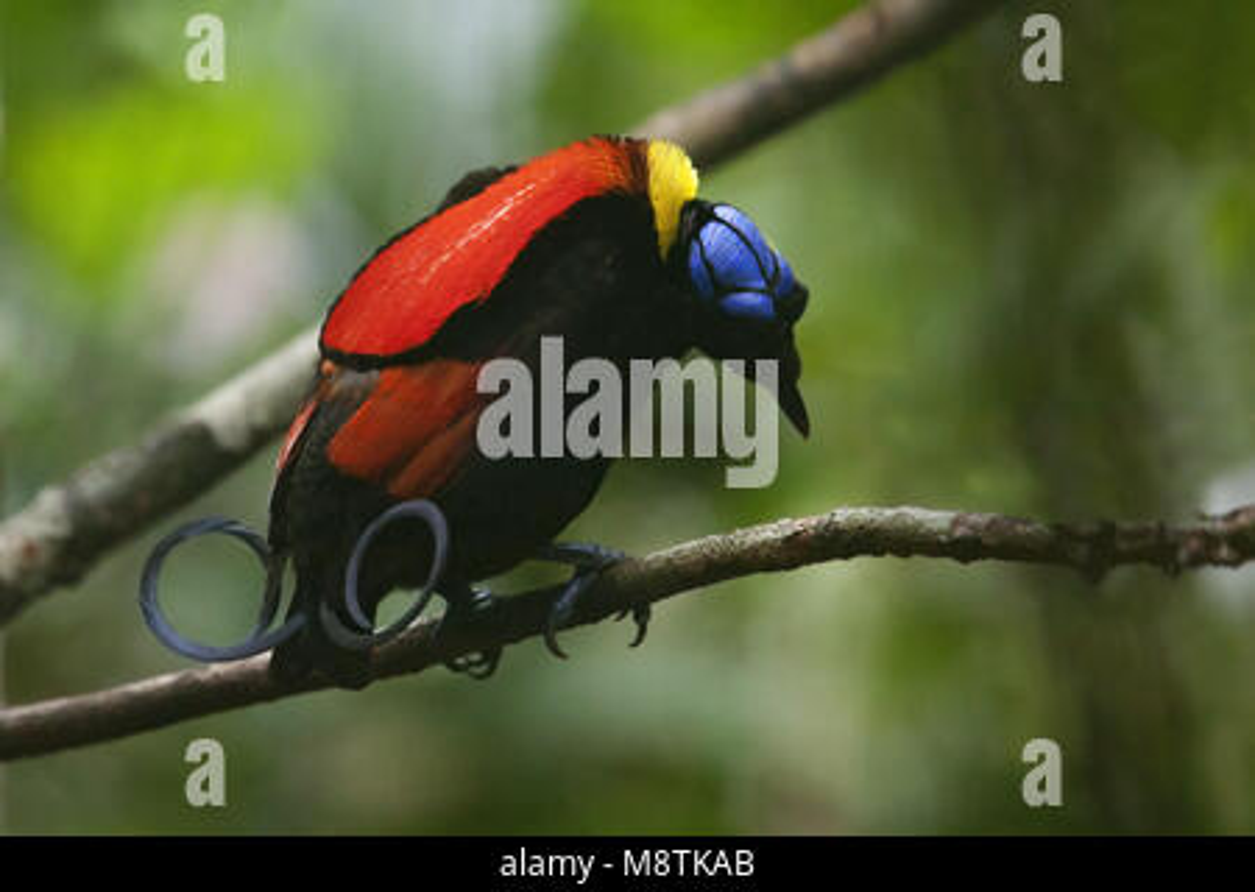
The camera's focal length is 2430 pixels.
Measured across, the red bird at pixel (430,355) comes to 8.3 centimetres.
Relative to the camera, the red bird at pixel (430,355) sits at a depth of 43.2 centimetres.
